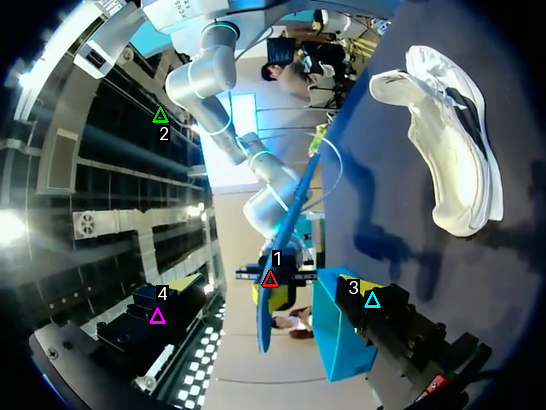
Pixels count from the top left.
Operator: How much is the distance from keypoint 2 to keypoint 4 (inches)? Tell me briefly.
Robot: The real-world distance between keypoint 2 and keypoint 4 is approximately 240.3 in.
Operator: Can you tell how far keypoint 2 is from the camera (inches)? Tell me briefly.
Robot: The distance between the lens and keypoint 2 is 164.8 in.
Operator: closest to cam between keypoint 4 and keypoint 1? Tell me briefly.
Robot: Of keypoint 4 and keypoint 1, the shallower in depth is keypoint 4.
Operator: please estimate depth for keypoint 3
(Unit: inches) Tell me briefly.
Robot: The distance from the camera to keypoint 3 is 2.5 in.
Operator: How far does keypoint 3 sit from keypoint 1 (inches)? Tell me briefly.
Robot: The distance separating keypoint 1 and keypoint 3 is roughly 5.0 in.
